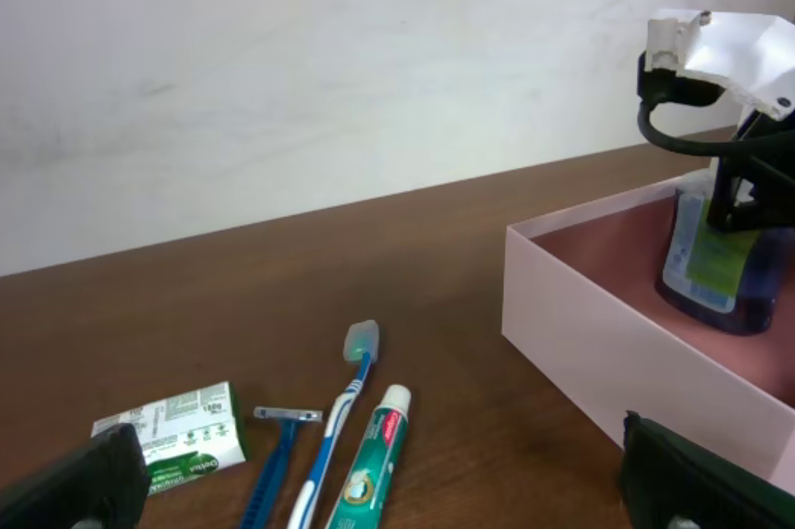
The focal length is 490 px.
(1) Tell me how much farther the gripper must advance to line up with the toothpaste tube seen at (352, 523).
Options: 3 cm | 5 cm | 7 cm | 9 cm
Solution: 9 cm
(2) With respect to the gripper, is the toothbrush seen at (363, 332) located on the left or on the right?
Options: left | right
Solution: left
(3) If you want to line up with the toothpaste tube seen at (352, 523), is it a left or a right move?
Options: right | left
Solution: left
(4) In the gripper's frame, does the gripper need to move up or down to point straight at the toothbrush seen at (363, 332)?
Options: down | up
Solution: down
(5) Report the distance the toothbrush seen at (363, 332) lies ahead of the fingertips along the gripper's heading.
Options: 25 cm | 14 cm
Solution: 25 cm
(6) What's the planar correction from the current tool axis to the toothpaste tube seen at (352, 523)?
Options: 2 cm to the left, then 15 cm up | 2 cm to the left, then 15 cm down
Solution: 2 cm to the left, then 15 cm down
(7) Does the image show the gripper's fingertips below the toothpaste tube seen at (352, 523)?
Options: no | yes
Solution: no
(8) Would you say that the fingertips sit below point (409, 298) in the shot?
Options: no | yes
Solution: yes
